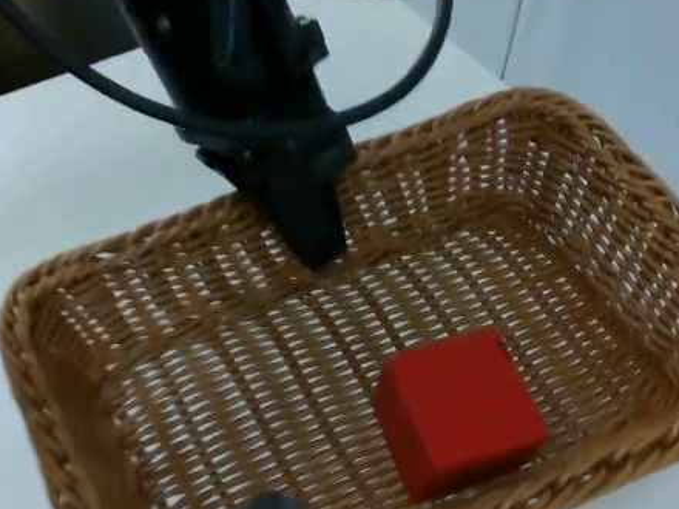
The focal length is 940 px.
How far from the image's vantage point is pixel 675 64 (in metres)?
0.703

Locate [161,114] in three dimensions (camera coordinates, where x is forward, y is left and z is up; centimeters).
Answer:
(37.5, 7.1, 5.6)

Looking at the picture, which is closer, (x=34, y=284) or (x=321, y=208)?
(x=321, y=208)

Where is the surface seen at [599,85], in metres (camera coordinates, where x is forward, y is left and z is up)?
(0.772, -0.205, 0.133)

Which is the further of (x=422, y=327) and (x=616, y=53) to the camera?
(x=616, y=53)

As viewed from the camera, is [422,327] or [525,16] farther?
[525,16]

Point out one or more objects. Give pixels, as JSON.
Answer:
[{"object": "cube", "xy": [459, 414]}, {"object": "basket", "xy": [54, 401]}]

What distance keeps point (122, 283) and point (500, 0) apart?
1.508 feet

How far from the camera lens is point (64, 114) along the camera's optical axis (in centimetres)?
79.8

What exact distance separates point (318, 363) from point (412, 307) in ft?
0.239

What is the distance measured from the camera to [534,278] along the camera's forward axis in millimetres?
611

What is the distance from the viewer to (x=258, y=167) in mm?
401

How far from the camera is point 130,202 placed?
73.3 cm

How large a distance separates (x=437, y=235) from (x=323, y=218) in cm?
20.7

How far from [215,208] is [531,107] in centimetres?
21.0

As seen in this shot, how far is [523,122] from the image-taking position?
59.7 cm

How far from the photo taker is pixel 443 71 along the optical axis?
871 millimetres

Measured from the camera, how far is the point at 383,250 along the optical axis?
0.611 m
